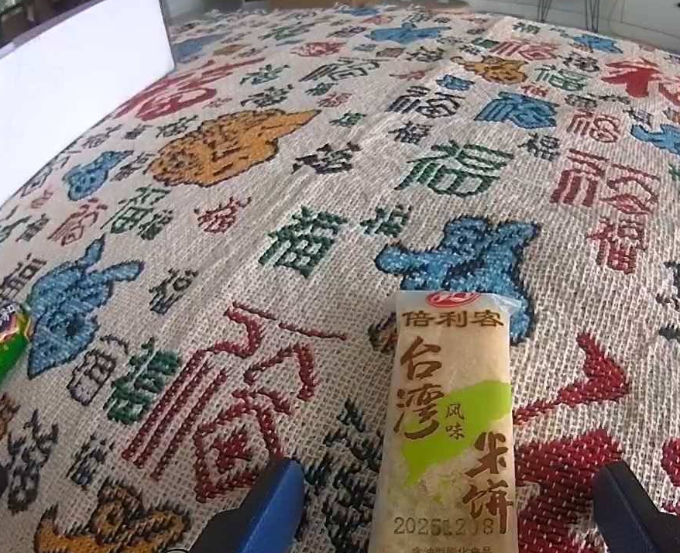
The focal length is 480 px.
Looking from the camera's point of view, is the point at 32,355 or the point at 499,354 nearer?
the point at 499,354

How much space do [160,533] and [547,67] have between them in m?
0.363

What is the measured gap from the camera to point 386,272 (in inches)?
6.73

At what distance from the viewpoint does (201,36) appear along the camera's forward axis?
532 mm

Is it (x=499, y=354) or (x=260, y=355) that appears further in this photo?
(x=260, y=355)

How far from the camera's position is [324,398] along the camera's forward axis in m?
0.137

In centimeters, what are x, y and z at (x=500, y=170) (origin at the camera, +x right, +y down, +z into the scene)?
(7.3, -5.1, 21.3)

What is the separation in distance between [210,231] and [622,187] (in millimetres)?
190

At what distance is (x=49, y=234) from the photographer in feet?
0.814

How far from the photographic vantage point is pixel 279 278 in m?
0.179

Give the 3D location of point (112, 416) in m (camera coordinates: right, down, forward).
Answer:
(-0.080, 0.044, 0.146)

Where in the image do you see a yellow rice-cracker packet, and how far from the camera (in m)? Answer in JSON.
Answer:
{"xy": [455, 448], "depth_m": 0.102}

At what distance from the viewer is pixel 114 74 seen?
370 mm

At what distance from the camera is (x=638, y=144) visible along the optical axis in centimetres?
22.2

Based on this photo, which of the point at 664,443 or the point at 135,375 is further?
the point at 135,375

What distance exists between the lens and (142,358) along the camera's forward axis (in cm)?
16.2

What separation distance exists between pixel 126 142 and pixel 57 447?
9.40 inches

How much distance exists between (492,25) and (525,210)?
0.325 meters

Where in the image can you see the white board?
[1,139]
